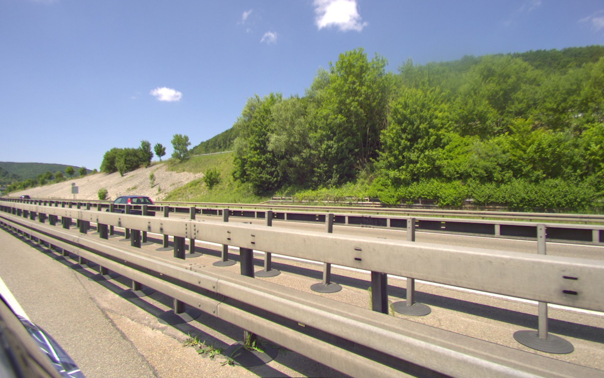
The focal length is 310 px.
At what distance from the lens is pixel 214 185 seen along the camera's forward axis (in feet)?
144

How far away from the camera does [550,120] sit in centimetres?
2001

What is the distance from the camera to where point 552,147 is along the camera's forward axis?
55.8 ft

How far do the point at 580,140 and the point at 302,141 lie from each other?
814 inches

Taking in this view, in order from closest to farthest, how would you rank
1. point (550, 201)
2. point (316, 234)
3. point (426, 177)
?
point (316, 234), point (550, 201), point (426, 177)

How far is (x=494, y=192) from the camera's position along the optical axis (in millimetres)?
18855

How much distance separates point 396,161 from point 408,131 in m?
2.27

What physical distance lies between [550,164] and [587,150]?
1644 millimetres

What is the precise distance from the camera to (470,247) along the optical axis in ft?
29.7

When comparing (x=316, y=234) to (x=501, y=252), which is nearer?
(x=501, y=252)

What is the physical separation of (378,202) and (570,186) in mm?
10953

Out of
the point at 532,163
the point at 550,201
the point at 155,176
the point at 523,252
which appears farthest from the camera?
the point at 155,176

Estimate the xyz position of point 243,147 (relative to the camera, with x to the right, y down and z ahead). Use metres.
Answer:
(-6.20, -4.54, 36.35)

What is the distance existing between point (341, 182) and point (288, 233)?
55.2 feet

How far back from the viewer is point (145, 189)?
59.4 meters

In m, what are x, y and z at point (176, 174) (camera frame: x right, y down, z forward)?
(-23.85, -2.62, 61.98)

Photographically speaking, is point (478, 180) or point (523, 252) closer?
point (523, 252)

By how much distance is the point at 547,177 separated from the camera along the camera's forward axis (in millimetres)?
17600

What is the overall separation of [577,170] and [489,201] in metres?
4.37

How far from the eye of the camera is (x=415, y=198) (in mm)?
21785

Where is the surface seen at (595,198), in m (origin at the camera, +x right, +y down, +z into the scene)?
(15.36, 0.52, 16.15)

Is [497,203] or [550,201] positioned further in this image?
[497,203]

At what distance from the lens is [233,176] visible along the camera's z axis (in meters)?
41.8
